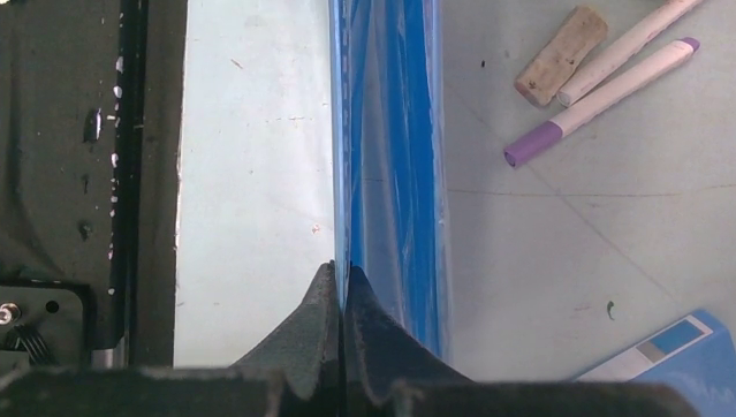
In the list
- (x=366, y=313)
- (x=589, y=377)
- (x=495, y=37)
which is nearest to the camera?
(x=366, y=313)

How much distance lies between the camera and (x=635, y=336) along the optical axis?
30.5 cm

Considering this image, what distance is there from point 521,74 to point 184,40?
0.18 meters

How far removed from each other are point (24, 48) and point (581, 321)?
1.085 ft

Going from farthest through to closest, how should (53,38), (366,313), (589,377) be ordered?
(589,377)
(53,38)
(366,313)

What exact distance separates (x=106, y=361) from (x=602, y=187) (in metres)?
0.29

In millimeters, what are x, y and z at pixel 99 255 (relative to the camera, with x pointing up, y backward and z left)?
(-24, -245, 136)

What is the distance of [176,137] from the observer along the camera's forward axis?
0.25 meters

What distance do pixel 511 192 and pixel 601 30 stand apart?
96 mm

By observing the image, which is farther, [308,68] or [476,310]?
[476,310]

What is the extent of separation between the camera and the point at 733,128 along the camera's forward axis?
0.30 metres

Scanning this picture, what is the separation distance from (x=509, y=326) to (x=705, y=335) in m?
0.11

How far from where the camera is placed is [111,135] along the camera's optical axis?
24.0 cm

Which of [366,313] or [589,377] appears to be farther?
[589,377]

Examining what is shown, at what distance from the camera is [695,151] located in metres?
0.30

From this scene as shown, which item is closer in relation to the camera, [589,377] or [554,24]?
[554,24]

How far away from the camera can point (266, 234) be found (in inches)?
10.28

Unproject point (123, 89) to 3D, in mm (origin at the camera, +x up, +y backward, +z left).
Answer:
(59, -240, 121)

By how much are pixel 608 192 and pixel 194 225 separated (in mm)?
233

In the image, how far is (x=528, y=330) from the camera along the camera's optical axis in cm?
29.3

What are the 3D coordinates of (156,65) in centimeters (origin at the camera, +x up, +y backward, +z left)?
(7.2, -24.6, 10.7)

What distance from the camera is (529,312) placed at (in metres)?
0.29

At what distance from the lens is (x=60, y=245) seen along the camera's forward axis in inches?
9.47
